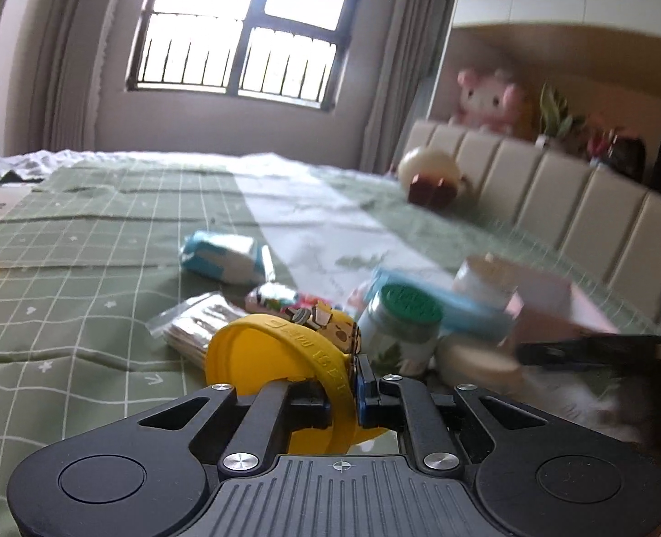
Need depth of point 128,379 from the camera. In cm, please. Close to 23.4 centimeters.
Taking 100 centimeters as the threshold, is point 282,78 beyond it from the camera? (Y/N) Y
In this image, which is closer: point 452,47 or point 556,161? That's point 556,161.
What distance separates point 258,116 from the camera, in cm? 201.3 centimeters, roughly.
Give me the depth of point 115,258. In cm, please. 38.8 centimeters from the camera.
